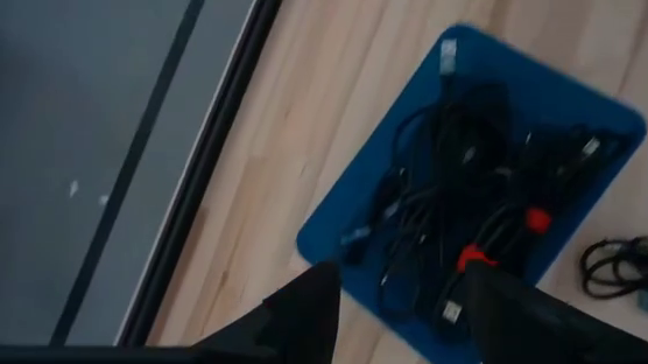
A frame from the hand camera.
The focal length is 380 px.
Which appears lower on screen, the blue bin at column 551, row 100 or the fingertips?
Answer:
the fingertips
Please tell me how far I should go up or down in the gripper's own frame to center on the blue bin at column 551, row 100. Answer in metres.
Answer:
up: 0.035
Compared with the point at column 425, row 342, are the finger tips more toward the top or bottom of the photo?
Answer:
top
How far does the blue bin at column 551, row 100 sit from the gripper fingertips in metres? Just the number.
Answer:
0.299
